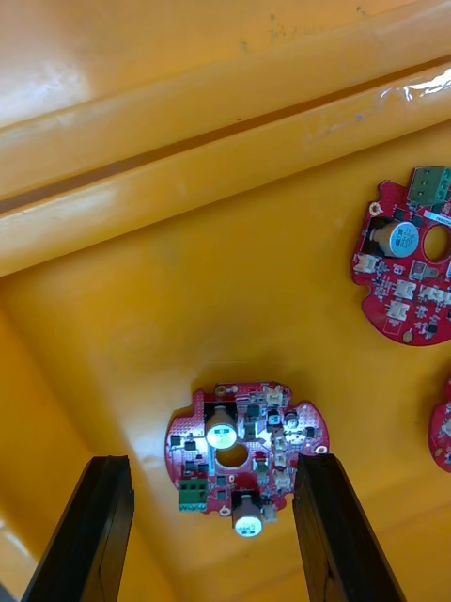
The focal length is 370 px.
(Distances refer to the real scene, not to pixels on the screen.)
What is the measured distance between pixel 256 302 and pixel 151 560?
17.9 cm

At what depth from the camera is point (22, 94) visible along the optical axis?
14.0 centimetres

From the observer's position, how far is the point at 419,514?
0.265 metres

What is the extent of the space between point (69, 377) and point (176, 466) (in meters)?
0.078

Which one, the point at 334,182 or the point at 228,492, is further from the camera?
the point at 228,492

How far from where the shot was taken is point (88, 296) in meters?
0.170

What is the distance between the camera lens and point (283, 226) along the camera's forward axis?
6.94 inches

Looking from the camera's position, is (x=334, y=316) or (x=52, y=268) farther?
(x=334, y=316)

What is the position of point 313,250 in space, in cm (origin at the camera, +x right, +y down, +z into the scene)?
(4.8, -2.0, 18.3)

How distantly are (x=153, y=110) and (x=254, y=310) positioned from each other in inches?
4.55

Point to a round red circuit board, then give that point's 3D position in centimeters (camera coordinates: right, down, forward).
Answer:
(247, 455), at (1.8, 9.2, 20.8)

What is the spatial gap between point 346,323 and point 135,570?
18.2 cm

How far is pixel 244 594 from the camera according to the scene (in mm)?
258

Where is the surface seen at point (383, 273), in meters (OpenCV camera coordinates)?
(0.083, -0.009, 0.182)

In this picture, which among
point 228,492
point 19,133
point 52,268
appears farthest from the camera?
point 228,492

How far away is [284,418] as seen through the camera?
198 millimetres

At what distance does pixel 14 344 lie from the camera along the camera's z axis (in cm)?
16.6

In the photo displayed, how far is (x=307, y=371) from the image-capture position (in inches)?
8.09
